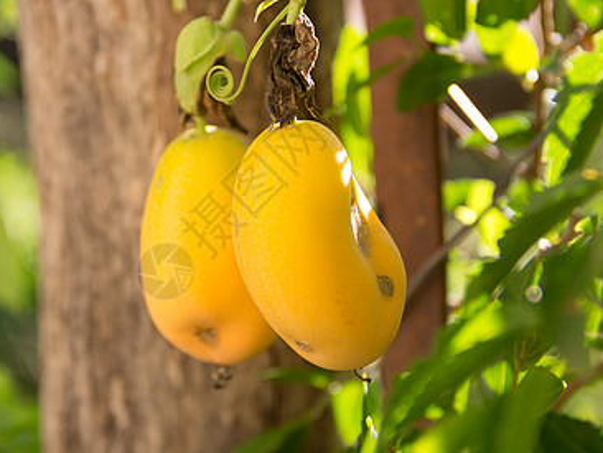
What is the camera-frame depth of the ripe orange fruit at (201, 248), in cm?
45.6
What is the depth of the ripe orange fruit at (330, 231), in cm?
41.5
